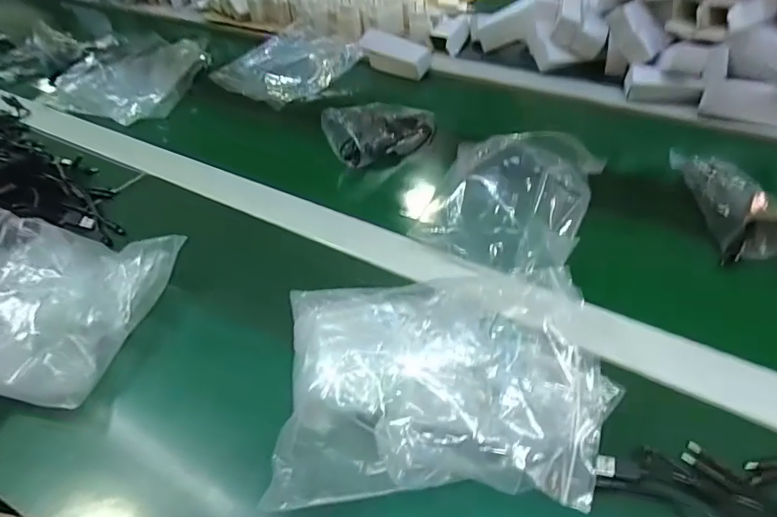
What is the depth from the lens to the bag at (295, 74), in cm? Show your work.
Edges: (209, 76), (362, 54)
Actual span parallel to the image plane ~ 28.5 cm
Span in pixels = sqrt((362 - 209)**2 + (76 - 54)**2) = 155 px
Focal length ~ 480 px
Depth = focal length * actual span / span in pixels = 480 * 28.5 / 155 = 88.3 cm
